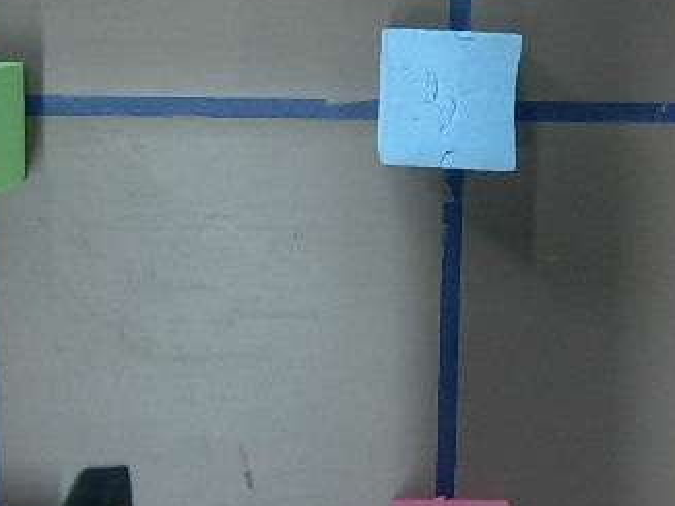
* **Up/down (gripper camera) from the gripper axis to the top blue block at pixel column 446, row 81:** up
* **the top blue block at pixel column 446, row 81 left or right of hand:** right
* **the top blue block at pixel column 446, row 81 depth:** 41.2 centimeters
